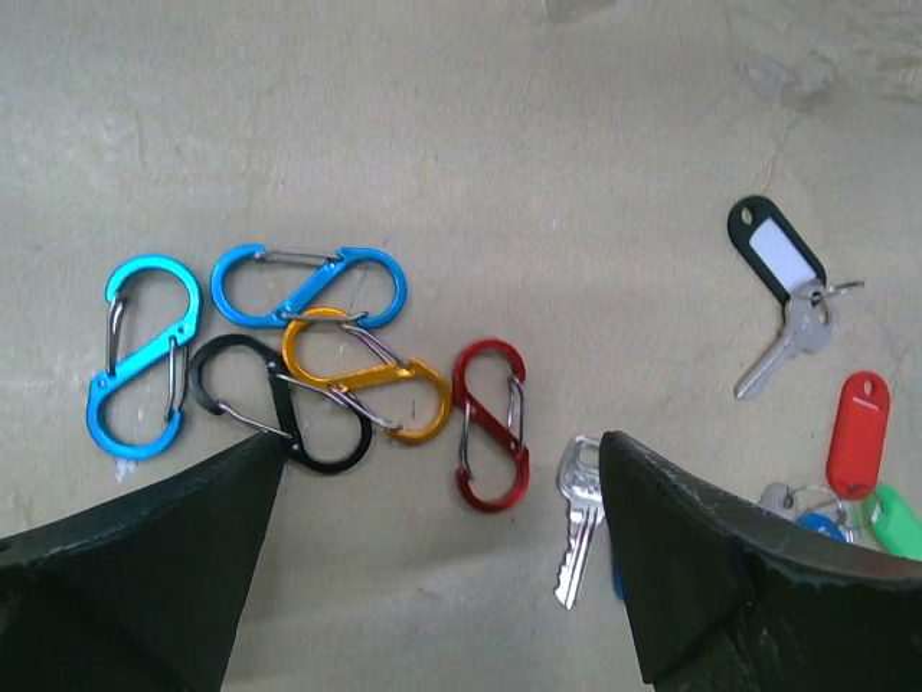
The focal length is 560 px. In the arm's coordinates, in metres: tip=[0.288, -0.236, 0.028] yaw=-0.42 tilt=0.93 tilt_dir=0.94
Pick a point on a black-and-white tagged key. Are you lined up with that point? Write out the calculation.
Black-and-white tagged key: pixel (778, 260)
Where the gripper would land if lowered straight down: (425, 440)
Error right in the image ≈ 0.128 m
Error up in the image ≈ 0.061 m
Image right, in the arm's axes = (cos(yaw), sin(yaw)) = (cos(-0.42), sin(-0.42)) = (0.913, -0.408)
Image up, in the arm's axes = (-sin(yaw), cos(yaw)) = (0.408, 0.913)
Move = error right × image right + error up × image up = 0.128 × (0.913, -0.408) + 0.061 × (0.408, 0.913) = (0.142, 0.003) m
New position = tip + move = (0.288, -0.236) + (0.142, 0.003) = (0.430, -0.233) m
Length of the move = √(0.142² + 0.003²) = 0.142 m
Lined up (within 0.02 m)? 0.142 ≥ 0.02, so no
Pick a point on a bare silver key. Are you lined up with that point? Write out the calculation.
Bare silver key: pixel (579, 516)
Where the gripper would land if lowered straight down: (425, 440)
Error right in the image ≈ 0.051 m
Error up in the image ≈ -0.025 m
Image right, in the arm's axes = (cos(yaw), sin(yaw)) = (cos(-0.42), sin(-0.42)) = (0.913, -0.408)
Image up, in the arm's axes = (-sin(yaw), cos(yaw)) = (0.408, 0.913)
Move = error right × image right + error up × image up = 0.051 × (0.913, -0.408) + (-0.025) × (0.408, 0.913) = (0.036, -0.044) m
New position = tip + move = (0.288, -0.236) + (0.036, -0.044) = (0.324, -0.280) m
Length of the move = √(0.036² + (-0.044)²) = 0.057 m
Lined up (within 0.02 m)? 0.057 ≥ 0.02, so no
